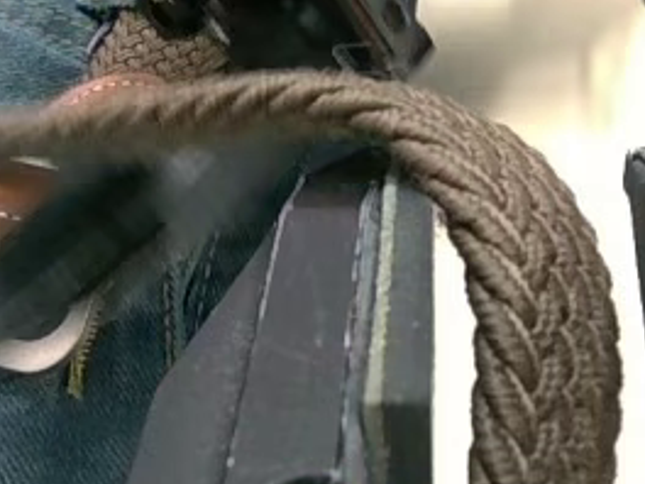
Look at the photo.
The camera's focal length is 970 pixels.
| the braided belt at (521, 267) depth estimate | 8.0 cm. |
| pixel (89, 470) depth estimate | 19.1 cm. |
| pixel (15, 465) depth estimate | 18.9 cm. |
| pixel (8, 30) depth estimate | 24.7 cm. |
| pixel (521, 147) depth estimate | 9.0 cm. |
